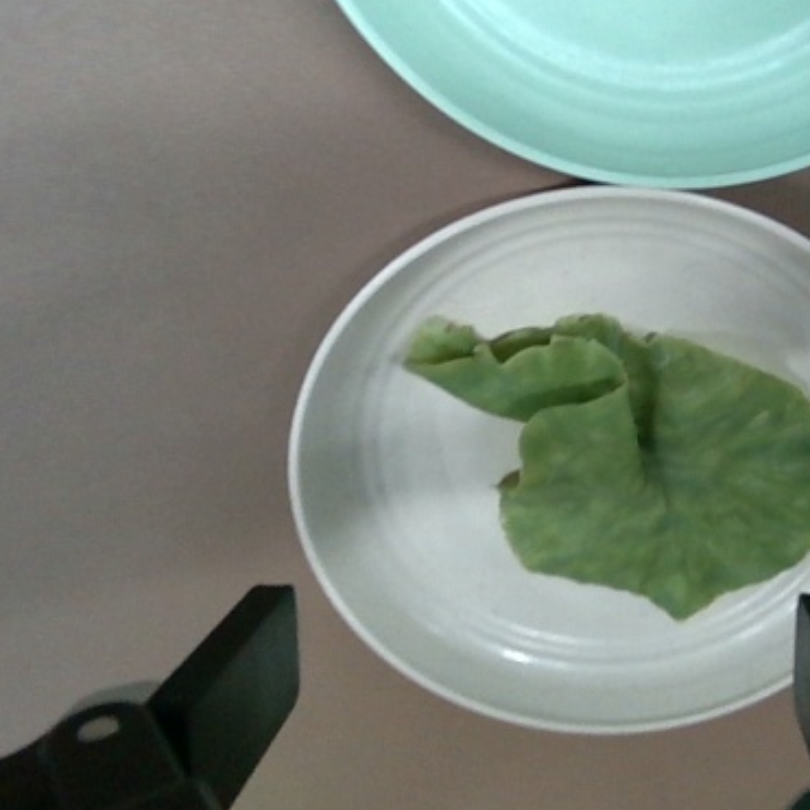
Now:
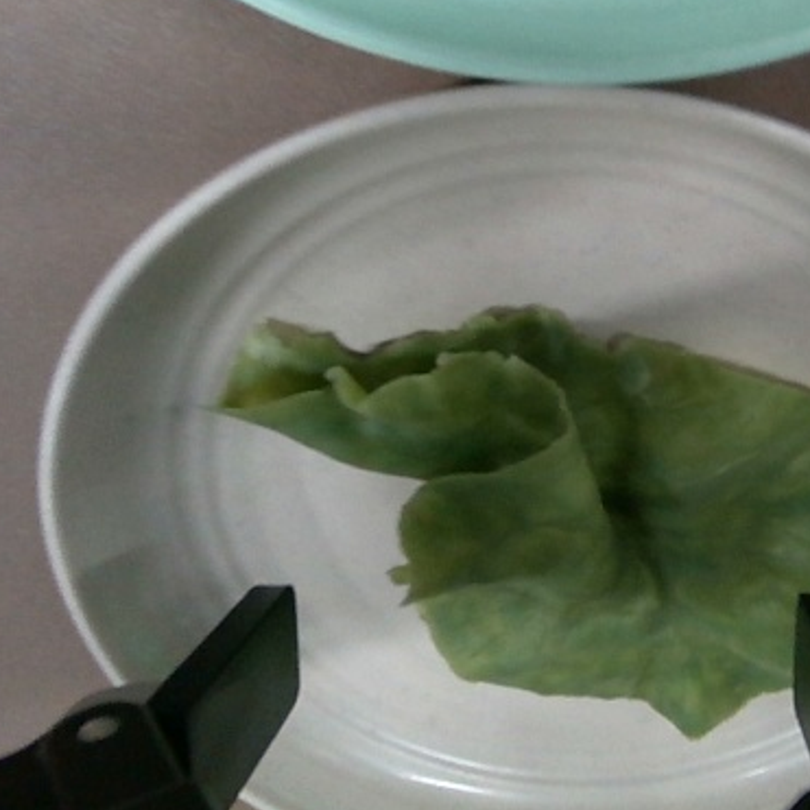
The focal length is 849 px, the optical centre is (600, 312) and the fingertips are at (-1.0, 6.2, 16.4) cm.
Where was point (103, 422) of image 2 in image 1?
[333, 375]
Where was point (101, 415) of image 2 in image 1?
[333, 371]
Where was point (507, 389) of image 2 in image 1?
[586, 360]
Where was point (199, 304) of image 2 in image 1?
[400, 302]
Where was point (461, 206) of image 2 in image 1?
[564, 251]
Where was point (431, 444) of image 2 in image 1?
[533, 394]
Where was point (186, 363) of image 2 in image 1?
[382, 340]
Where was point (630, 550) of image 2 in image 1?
[649, 474]
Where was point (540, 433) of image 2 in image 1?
[600, 389]
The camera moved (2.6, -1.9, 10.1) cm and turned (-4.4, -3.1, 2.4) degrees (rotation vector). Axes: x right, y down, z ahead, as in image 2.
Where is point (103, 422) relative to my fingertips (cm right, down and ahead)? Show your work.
In image 1: (333, 375)
Lens distortion: small
Corrected for the turn = (333, 375) rotated by (4.4, 3.1, -2.4) degrees = (385, 319)
Shift in x = 385 - 103 = 282 px
Pixels from centre = 385 - 600 = -215 px
Depth = (focal length * move right - pixels from centre * move ahead) / shift = (849 * 2.6 - (-215) * 10.1) / 282 = (2207.4 - (-2171.5)) / 282 = 4378.9 / 282 = 15.5 cm
Right of the camera = (x - centre x) * depth / focal length = (103 - 600) * 15.5 / 849 = -9.1 cm
Down from the camera = (y - centre y) * depth / focal length = (422 - 312) * 15.5 / 849 = 2.0 cm
Offset = (right, down, depth) - fingertips = (-9.1, 2.0, 15.5) - (-1.0, 6.2, 16.4) = (-8.1, -4.2, -0.9) cm
Between the fingers? no
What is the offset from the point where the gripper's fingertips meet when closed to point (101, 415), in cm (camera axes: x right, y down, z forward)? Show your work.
In image 1: (333, 371)
Lens distortion: small
Corrected for the turn = (333, 371) rotated by (4.4, 3.1, -2.4) degrees = (385, 315)
Shift in x = 385 - 101 = 284 px
Pixels from centre = 385 - 600 = -215 px
Depth = (focal length * move right - pixels from centre * move ahead) / shift = (849 * 2.6 - (-215) * 10.1) / 284 = (2207.4 - (-2171.5)) / 284 = 4378.9 / 284 = 15.4 cm
Right of the camera ≈ -9.2 cm
Down from the camera ≈ 1.9 cm
Offset = (right, down, depth) - fingertips = (-9.2, 1.9, 15.4) - (-1.0, 6.2, 16.4) = (-8.2, -4.3, -1.0) cm
Between the fingers? no
